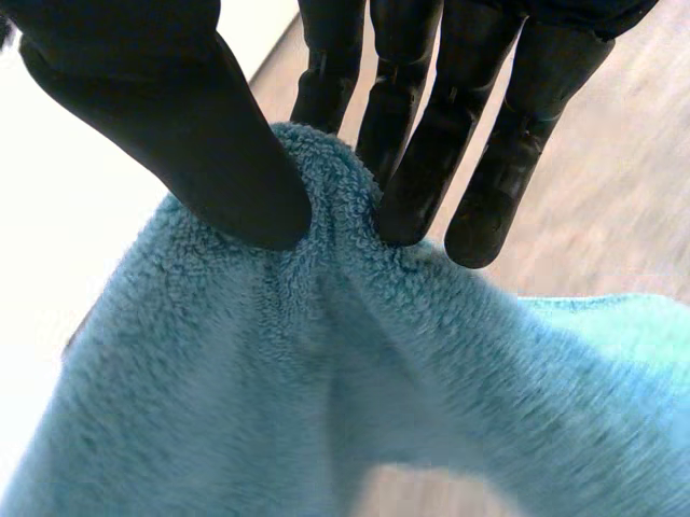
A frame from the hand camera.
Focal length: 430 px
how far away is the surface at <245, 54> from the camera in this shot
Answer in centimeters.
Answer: 91.3
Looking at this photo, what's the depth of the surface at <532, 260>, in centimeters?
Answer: 60.6
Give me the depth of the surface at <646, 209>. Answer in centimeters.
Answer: 57.5
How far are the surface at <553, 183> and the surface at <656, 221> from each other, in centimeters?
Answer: 13.9
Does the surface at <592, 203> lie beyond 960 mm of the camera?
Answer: nope
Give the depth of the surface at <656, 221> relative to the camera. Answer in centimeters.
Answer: 56.7
